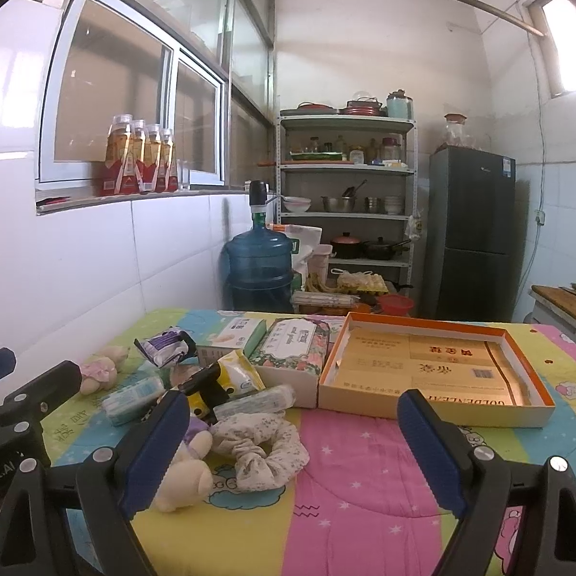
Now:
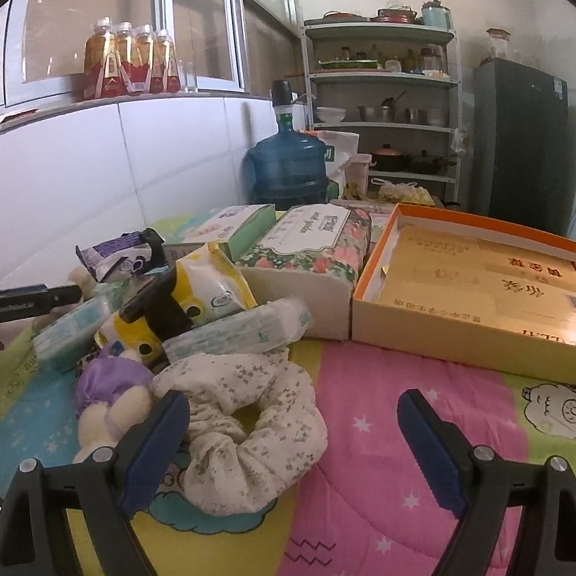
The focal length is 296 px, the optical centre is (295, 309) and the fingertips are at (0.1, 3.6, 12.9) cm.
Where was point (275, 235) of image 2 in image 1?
[270, 344]
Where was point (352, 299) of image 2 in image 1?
[318, 384]
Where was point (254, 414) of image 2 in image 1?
[268, 445]
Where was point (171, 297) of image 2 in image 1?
[216, 382]
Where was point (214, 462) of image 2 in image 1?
[255, 465]
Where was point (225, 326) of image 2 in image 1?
[254, 399]
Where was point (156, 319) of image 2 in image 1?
[206, 394]
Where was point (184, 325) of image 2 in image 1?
[224, 398]
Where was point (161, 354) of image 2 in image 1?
[209, 414]
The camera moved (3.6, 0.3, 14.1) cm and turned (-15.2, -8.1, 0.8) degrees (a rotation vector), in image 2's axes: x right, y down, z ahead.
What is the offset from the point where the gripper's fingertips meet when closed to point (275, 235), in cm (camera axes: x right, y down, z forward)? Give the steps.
Same point in image 1: (270, 344)
Lens distortion: small
Without the rotation = (270, 344) rotated by (15.2, 8.1, -0.8) degrees = (312, 265)
Parallax in x = 312 − 275 = 37 px
Pixels from centre = 312 − 295 = 17 px
Depth = (focal length × move right − pixels from centre × move ahead) / parallax = (296 × 3.6 − 17 × 14.1) / 37 = (1065.6 − 239.7) / 37 = 825.9 / 37 = 22.3 cm
Right of the camera ≈ -1.6 cm
Down from the camera ≈ -5.8 cm
From the fingertips = (right, down, depth) − fingertips = (-1.6, -5.8, 22.3) − (0.1, 3.6, 12.9) = (-1.7, -9.4, 9.4) cm
Is that point where the fingertips would close? no
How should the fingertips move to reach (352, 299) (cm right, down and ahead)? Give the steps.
Same point in image 1: (318, 384)
Lens distortion: small
Without the rotation = (318, 384) rotated by (15.2, 8.1, -0.8) degrees = (360, 304)
Parallax in x = 360 − 352 = 8 px, too small to triangulate
Depth ≈ 18.2 cm
Right of the camera = (x − centre x) × depth / focal length = (352 − 295) × 18.2 / 296 = 3.5 cm
Down from the camera = (y − centre y) × depth / focal length = (299 − 309) × 18.2 / 296 = -0.6 cm
From the fingertips = (right, down, depth) − fingertips = (3.5, -0.6, 18.2) − (0.1, 3.6, 12.9) = (3.4, -4.2, 5.3) cm
Is that point where the fingertips would close? no
